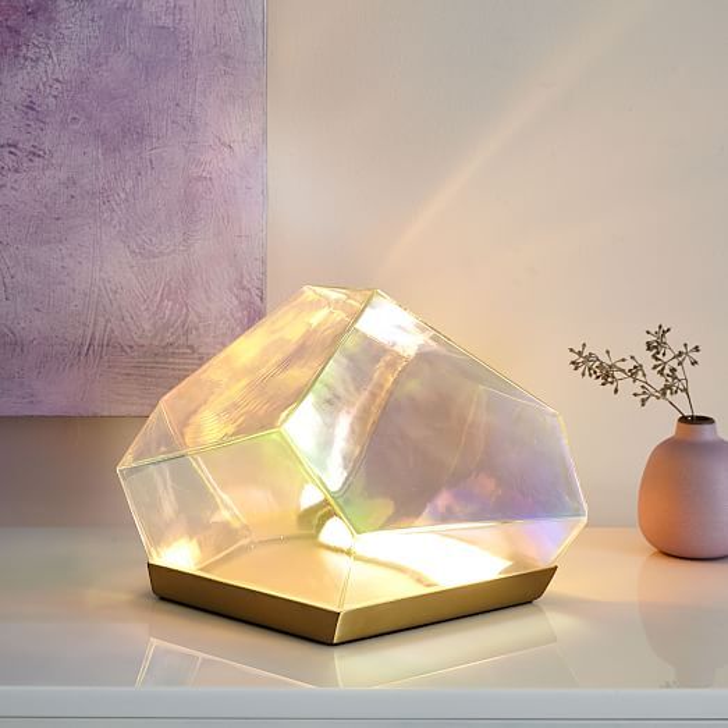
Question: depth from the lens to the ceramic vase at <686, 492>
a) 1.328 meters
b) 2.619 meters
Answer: a

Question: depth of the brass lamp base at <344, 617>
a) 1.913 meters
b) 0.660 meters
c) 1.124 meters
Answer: c

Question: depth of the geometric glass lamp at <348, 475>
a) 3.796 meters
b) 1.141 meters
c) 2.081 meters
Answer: b

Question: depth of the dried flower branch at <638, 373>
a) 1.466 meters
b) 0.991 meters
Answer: a

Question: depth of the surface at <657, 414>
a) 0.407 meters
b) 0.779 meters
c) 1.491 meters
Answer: c

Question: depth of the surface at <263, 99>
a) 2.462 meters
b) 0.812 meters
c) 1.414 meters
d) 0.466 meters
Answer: c

